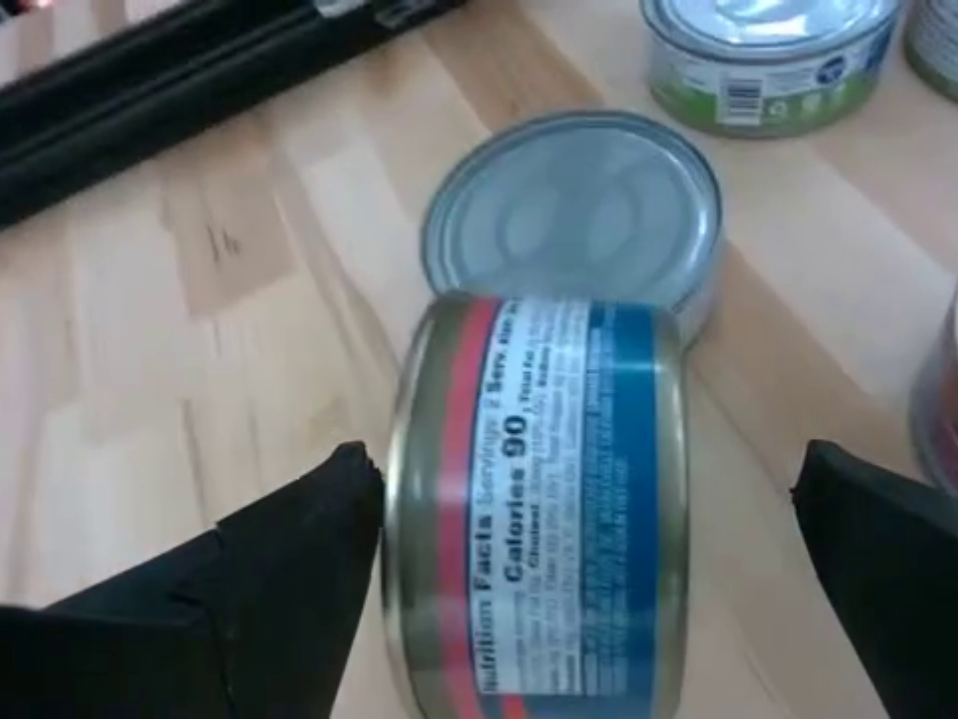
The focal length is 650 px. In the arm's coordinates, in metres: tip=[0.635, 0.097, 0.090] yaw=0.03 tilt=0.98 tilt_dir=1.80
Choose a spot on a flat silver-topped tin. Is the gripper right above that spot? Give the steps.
Flat silver-topped tin: pixel (573, 190)
Spot straight below the gripper: (588, 478)
Error right in the image ≈ -0.005 m
Error up in the image ≈ 0.103 m
Image right, in the arm's axes = (cos(yaw), sin(yaw)) = (cos(0.03), sin(0.03)) = (1.000, 0.030)
Image up, in the arm's axes = (-sin(yaw), cos(yaw)) = (-0.030, 1.000)
Move = error right × image right + error up × image up = -0.005 × (1.000, 0.030) + 0.103 × (-0.030, 1.000) = (-0.008, 0.103) m
Target = tip + move = (0.635, 0.097) + (-0.008, 0.103) = (0.627, 0.200) m
Length of the move = √((-0.008)² + 0.103²) = 0.103 m
Lined up (within 0.02 m)? 0.103 ≥ 0.02, so no
